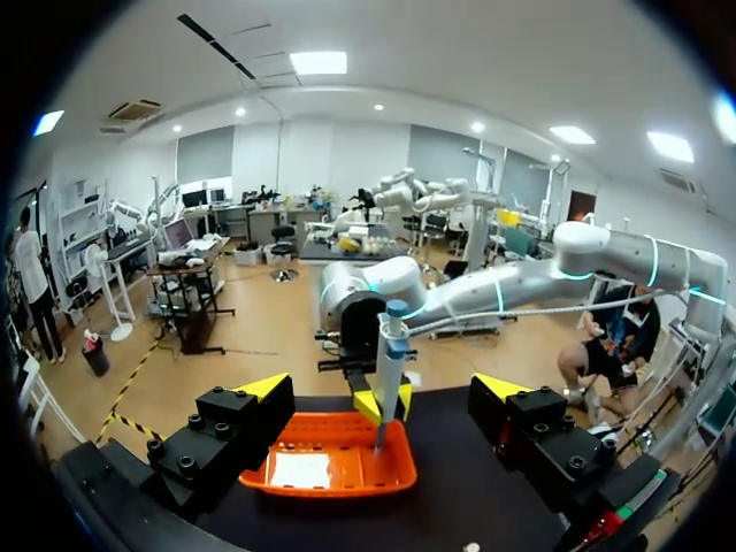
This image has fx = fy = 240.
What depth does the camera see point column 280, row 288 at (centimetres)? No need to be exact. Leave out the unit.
267

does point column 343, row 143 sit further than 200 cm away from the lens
yep

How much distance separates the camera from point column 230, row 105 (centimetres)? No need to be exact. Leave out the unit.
242

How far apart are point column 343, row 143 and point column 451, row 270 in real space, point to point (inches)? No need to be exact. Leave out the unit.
140

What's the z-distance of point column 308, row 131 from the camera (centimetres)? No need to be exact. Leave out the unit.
395

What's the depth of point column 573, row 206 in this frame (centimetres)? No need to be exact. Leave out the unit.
486

